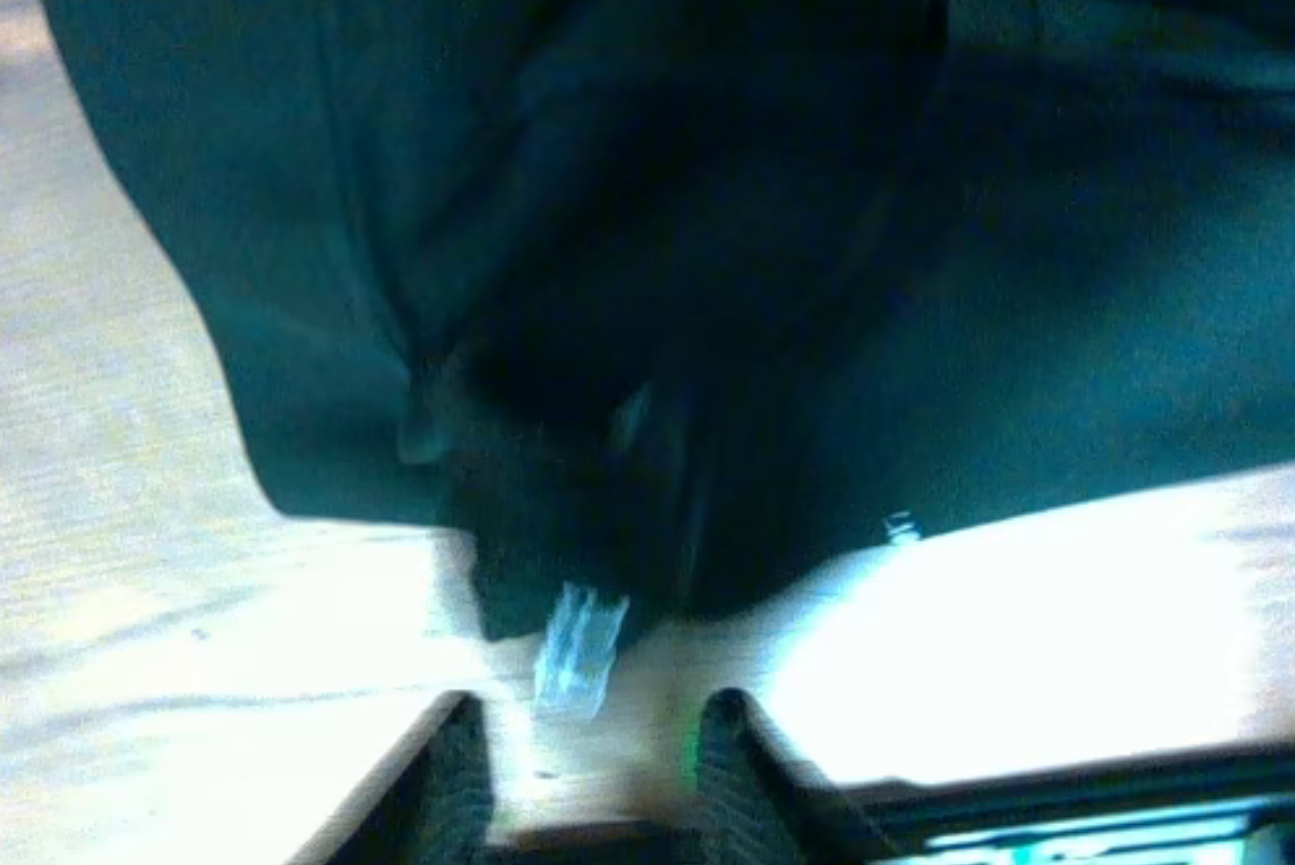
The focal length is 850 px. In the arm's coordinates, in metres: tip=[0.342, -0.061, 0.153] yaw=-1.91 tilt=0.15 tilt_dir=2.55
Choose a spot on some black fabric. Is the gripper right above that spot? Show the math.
Black fabric: at (967, 218)
Where the gripper would land: (614, 232)
Error right in the image ≈ 0.092 m
Error up in the image ≈ 0.004 m
Image right, in the arm's axes = (cos(yaw), sin(yaw)) = (cos(-1.91), sin(-1.91)) = (-0.333, -0.943)
Image up, in the arm's axes = (-sin(yaw), cos(yaw)) = (0.943, -0.333)
Move = error right * image right + error up * image up = 0.092 * (-0.333, -0.943) + 0.004 * (0.943, -0.333) = (-0.027, -0.088) m
New position = tip + move = (0.342, -0.061) + (-0.027, -0.088) = (0.315, -0.149) m
Length of the move = sqrt((-0.027)^2 + (-0.088)^2) = 0.092 m
Lined up (within 0.02 m)? 0.092 >= 0.02, so no
